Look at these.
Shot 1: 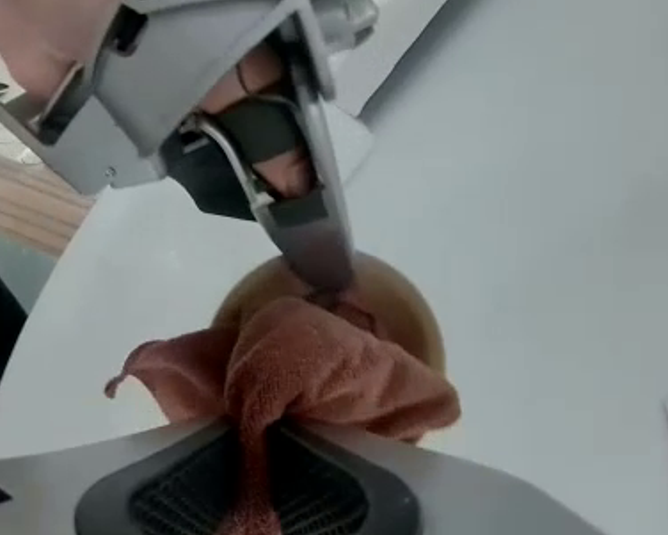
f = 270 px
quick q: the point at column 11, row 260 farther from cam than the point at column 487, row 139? Yes.
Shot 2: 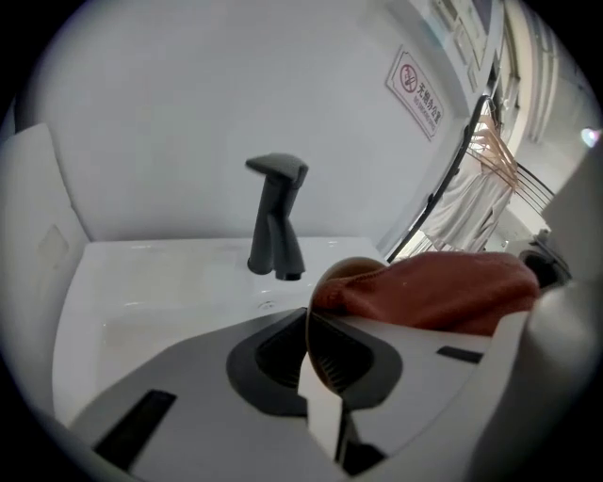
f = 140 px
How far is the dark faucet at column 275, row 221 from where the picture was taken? 14.9 centimeters.
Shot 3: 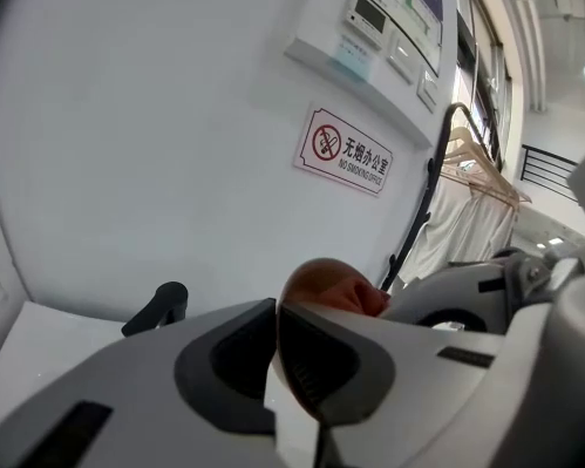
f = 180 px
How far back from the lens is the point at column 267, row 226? 32.4 centimeters.
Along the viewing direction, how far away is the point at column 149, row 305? 16.4 centimeters.
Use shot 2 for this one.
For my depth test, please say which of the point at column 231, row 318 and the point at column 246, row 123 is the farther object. The point at column 231, row 318.
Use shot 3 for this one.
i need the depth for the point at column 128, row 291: 25.1 centimeters.
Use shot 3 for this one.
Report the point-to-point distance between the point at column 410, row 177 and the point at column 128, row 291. 70.8 centimeters.
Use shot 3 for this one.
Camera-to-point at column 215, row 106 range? 19.8 centimeters.
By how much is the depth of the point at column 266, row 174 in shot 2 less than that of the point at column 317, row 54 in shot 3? 11.7 centimeters.
